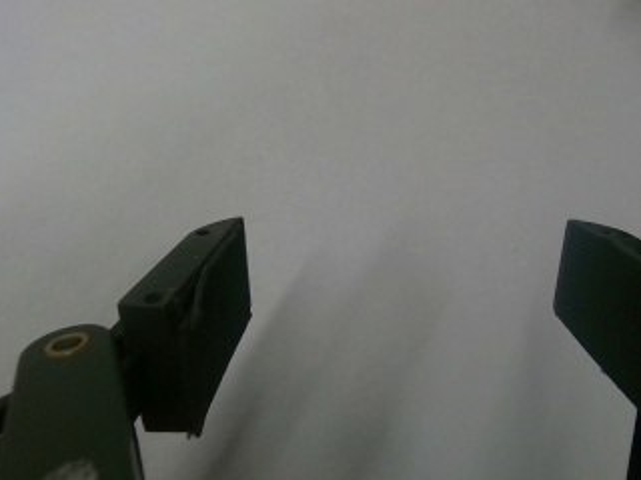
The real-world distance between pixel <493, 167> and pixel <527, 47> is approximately 7.8 centimetres.
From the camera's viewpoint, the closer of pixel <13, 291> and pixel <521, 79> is pixel <13, 291>.
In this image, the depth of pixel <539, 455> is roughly 11.9 centimetres.
